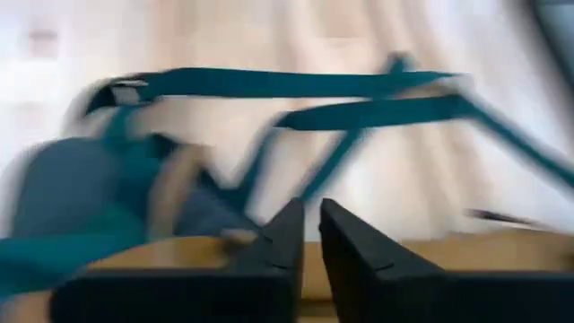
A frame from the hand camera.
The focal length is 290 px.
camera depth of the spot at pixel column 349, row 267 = 0.074 metres
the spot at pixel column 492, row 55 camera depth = 0.325 metres
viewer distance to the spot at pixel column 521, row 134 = 0.295 metres
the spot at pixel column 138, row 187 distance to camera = 0.212 metres
